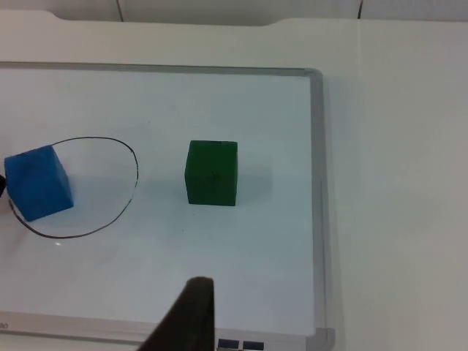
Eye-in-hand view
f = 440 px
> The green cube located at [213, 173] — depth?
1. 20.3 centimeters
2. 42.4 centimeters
2. 42.4 centimeters
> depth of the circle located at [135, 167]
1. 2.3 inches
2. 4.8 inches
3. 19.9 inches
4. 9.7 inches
3. 19.9 inches
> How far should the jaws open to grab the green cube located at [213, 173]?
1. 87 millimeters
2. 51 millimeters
2. 51 millimeters
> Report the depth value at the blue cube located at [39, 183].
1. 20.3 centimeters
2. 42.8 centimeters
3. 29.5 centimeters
2. 42.8 centimeters
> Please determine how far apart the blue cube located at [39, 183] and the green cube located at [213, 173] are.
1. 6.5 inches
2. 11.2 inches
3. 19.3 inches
1. 6.5 inches
